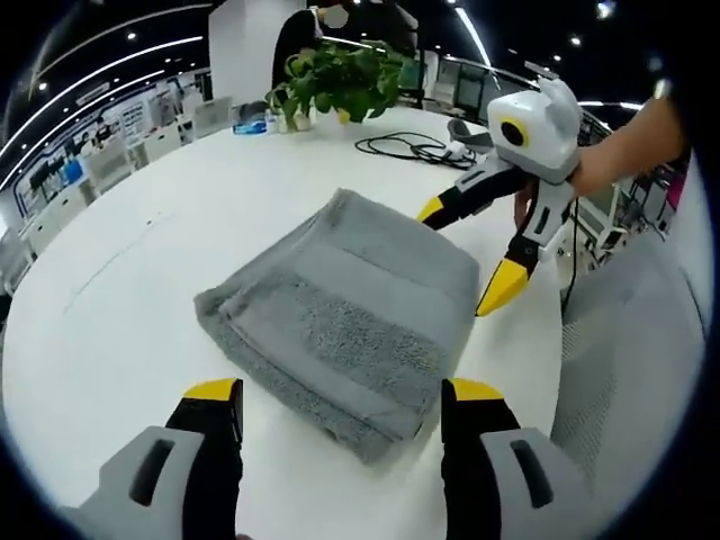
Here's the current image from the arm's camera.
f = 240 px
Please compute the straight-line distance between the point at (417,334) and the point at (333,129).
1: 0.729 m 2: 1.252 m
1: 0.729 m
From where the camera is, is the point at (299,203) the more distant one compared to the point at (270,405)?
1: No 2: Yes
2: Yes
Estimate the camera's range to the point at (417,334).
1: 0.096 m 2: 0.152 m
2: 0.152 m
